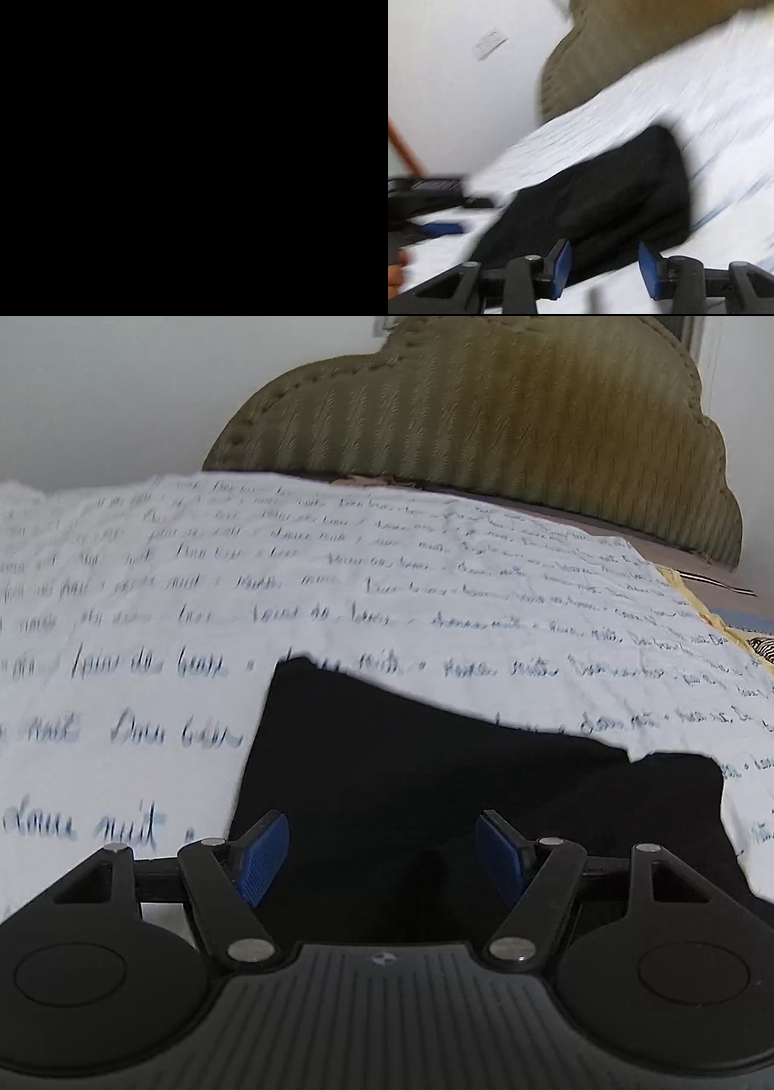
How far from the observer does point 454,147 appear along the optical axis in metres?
1.44

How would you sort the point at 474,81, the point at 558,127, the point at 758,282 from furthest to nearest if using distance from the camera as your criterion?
1. the point at 474,81
2. the point at 558,127
3. the point at 758,282

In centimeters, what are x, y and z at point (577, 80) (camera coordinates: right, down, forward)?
(-2.1, -34.7, 126.3)

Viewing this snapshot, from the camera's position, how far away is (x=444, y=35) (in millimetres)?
1261

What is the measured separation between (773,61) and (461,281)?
41.8 cm

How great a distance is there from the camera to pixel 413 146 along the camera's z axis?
1.46 m

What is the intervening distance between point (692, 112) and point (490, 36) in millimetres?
1226

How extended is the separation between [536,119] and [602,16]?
578 millimetres

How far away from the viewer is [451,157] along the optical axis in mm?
1464

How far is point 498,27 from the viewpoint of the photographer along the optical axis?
1.24 m

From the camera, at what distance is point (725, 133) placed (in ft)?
0.77

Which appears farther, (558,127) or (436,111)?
(436,111)

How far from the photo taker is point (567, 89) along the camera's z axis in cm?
127.9

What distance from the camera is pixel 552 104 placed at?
51.34 inches

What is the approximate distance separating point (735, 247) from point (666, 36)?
1.24m

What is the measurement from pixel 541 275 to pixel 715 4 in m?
1.42

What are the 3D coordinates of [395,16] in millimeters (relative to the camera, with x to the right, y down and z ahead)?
(-1072, -813, 1217)

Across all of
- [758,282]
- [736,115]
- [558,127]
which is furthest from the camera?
[558,127]

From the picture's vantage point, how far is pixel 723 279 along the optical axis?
0.255ft

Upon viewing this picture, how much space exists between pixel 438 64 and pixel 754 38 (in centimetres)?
140.8

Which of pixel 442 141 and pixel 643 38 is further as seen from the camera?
pixel 442 141

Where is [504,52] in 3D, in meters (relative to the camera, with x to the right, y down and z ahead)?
(-0.373, -0.505, 1.278)

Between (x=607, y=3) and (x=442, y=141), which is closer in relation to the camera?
(x=607, y=3)
